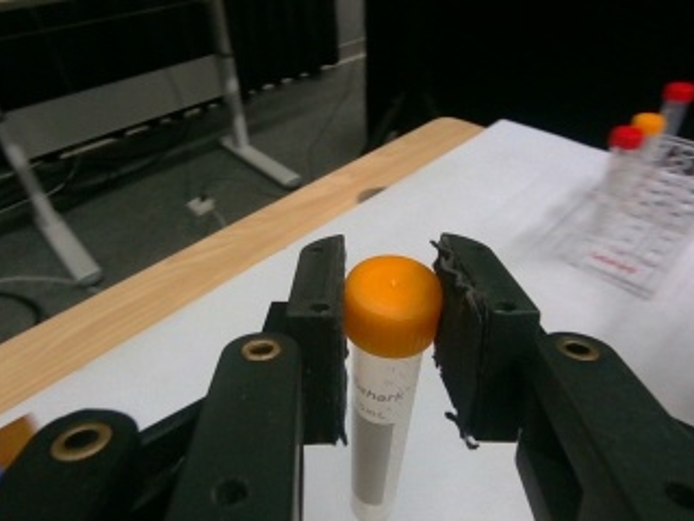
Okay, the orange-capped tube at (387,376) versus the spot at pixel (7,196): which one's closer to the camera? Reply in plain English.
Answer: the orange-capped tube at (387,376)
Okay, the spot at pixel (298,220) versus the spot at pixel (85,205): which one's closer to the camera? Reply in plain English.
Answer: the spot at pixel (298,220)
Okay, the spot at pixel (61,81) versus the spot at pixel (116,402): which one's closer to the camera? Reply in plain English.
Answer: the spot at pixel (116,402)
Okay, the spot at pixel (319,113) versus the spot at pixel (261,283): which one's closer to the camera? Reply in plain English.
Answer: the spot at pixel (261,283)
